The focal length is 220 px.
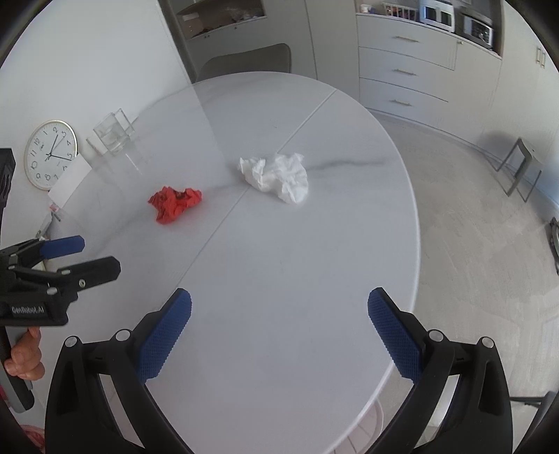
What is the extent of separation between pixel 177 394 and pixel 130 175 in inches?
17.73

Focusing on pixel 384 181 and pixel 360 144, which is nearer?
pixel 384 181

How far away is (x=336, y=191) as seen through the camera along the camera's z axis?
0.26 meters

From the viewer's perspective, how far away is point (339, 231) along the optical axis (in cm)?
23.2

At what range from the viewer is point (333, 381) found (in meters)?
0.15

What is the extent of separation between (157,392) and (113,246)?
0.826ft

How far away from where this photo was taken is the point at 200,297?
0.723ft

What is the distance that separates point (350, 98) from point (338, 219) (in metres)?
0.33

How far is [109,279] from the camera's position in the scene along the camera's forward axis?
117 millimetres

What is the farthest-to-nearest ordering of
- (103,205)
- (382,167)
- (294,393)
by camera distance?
(103,205)
(382,167)
(294,393)

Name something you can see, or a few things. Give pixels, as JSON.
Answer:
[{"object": "white card", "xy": [70, 182]}]

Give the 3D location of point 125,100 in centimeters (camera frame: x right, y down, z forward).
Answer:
(-64.5, -55.2, 61.0)

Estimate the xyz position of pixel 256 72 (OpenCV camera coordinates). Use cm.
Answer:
(-7.7, -56.1, 61.0)

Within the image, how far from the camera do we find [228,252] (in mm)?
244

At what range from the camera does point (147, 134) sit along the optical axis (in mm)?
510

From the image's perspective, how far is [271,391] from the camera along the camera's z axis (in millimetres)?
157

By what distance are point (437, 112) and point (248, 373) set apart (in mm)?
2062

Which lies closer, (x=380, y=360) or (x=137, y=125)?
(x=380, y=360)
